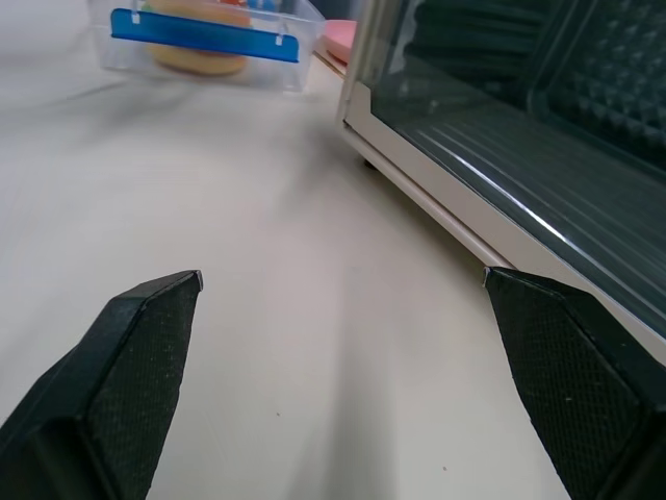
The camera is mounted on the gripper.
Compared with the surface at (552, 294), the surface at (293, 372) is farther from the lens by 9.5 cm.
The depth gap between the surface at (480, 229) and the farther surface at (378, 105) is 6.3 cm.
The surface at (321, 365) appears at a camera distance of 17.7 cm.
Of the two, the surface at (263, 142) and the surface at (91, 50), the farther is the surface at (91, 50).
A straight line from the surface at (263, 142) to the surface at (91, 50) would be 21.4 cm long.
